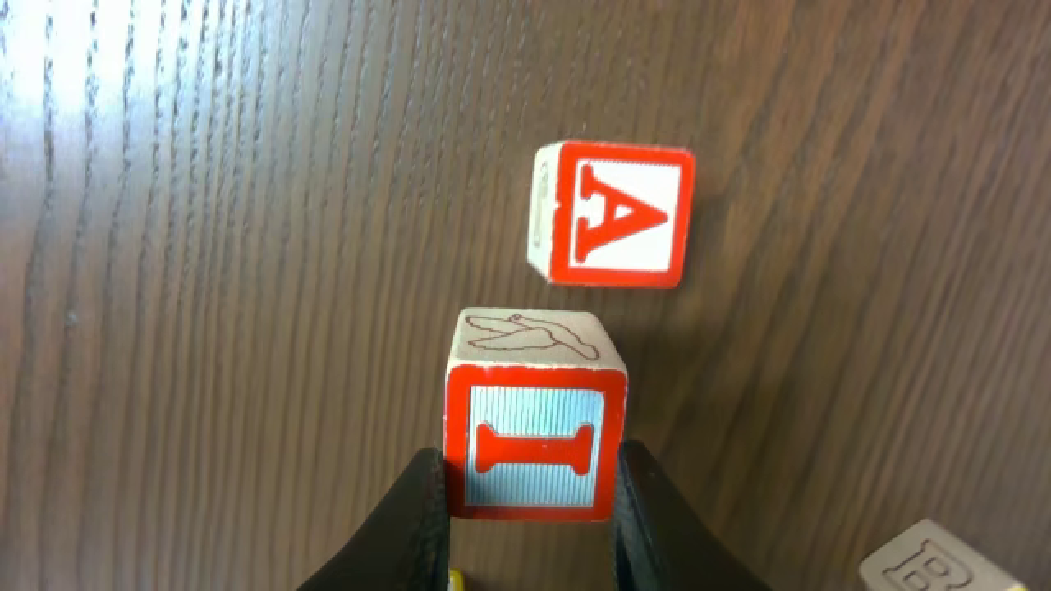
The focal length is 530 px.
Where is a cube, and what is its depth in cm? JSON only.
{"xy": [925, 560], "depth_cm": 16.7}
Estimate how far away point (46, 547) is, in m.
0.14
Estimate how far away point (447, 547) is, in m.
0.09
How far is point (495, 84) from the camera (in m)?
0.13
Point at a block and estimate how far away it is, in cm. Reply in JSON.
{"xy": [534, 375], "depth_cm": 8.6}
